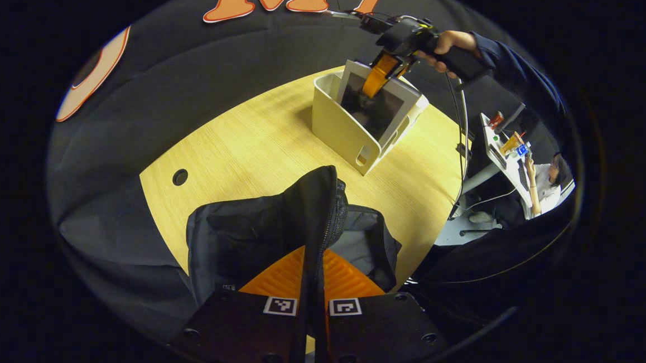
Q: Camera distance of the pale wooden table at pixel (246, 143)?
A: about 48.3 centimetres
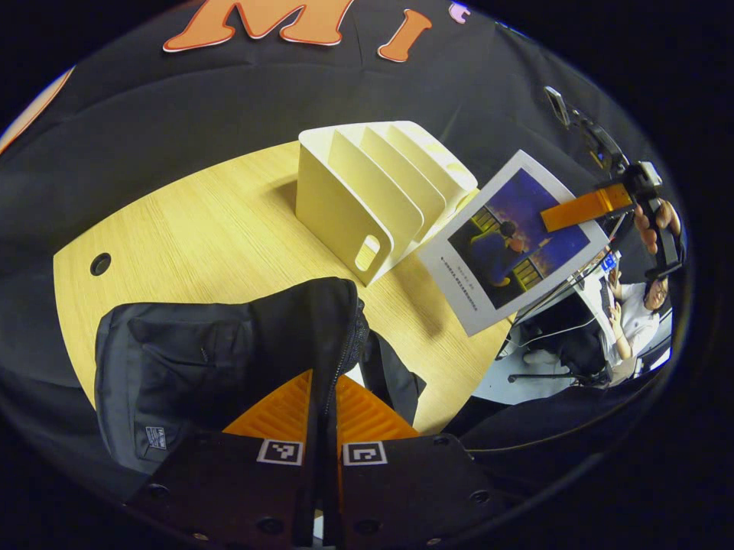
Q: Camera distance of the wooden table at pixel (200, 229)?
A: about 38.3 centimetres
